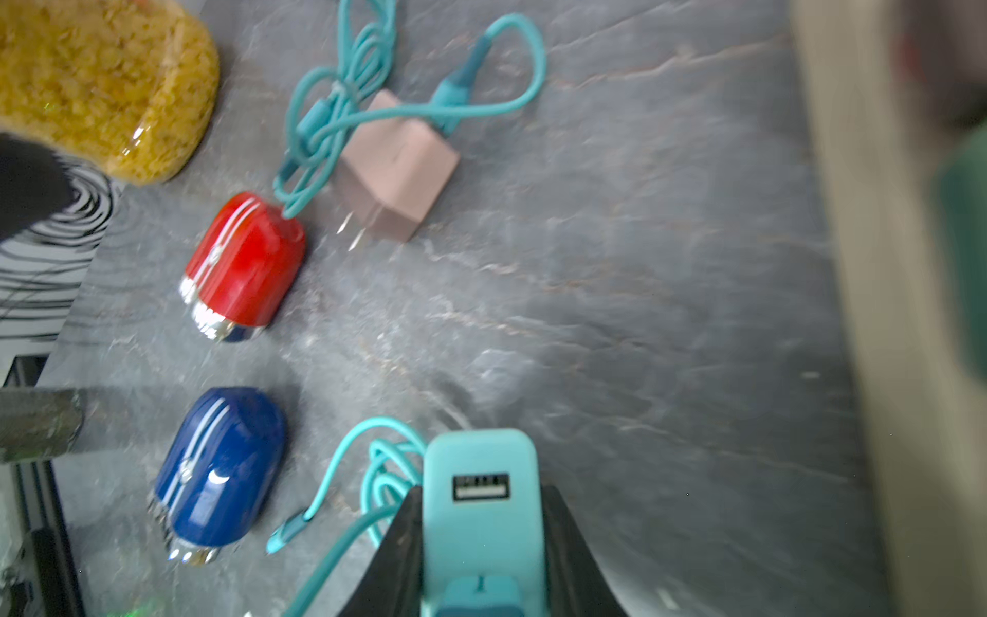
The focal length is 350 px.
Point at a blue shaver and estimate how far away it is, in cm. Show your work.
Location: (224, 455)
Endpoints: (168, 454), (263, 497)
Size in the image = √((263 − 168)² + (497 − 454)²) = 104 px
Physical size ≈ 5.0 cm
Distance from the camera = focal length × physical size ÷ size in the image = 350 × 5.0 ÷ 104 = 16.8 cm
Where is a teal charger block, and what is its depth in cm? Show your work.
Location: (481, 489)
Endpoints: (422, 523), (543, 523)
Size in the image = 543 − 422 = 121 px
Physical size ≈ 2.5 cm
Distance from the camera = focal length × physical size ÷ size in the image = 350 × 2.5 ÷ 121 = 7.2 cm
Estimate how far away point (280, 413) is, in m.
0.179
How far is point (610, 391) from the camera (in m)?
0.116
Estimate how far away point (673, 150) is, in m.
0.119
